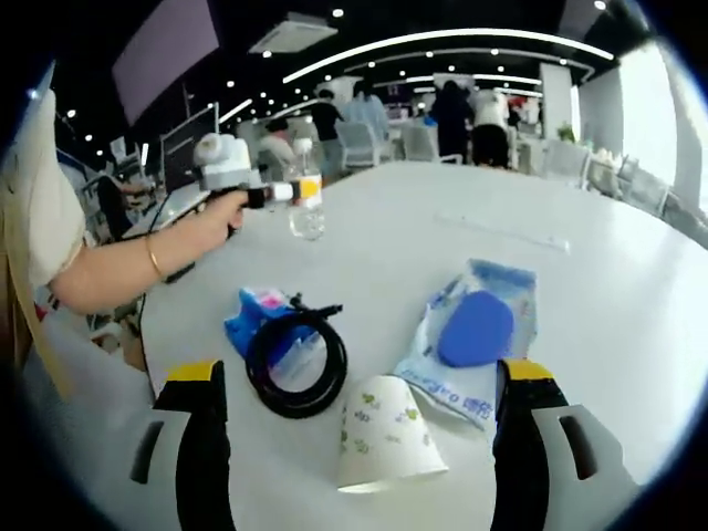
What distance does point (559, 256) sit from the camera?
0.983 ft

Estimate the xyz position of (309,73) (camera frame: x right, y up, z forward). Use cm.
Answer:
(-104.1, 394.8, 368.8)

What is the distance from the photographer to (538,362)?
17.2 centimetres

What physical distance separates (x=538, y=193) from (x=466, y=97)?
2.20 m

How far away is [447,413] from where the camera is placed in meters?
0.16

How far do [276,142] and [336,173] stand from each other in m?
0.96

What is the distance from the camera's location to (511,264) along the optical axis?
0.31m

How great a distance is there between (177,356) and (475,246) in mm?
504

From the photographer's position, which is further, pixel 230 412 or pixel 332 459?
pixel 230 412

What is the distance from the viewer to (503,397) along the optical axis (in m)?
0.07

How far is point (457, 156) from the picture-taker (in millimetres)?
2037

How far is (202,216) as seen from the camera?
24.8 cm

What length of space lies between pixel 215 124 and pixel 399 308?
662 millimetres

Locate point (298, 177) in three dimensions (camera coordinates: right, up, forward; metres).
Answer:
(-0.096, 0.133, 0.348)

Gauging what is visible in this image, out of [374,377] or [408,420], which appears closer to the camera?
[408,420]

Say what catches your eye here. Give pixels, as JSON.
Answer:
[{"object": "white worktop", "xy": [620, 298]}]

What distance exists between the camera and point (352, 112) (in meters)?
2.50

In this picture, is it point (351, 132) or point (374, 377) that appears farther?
point (351, 132)
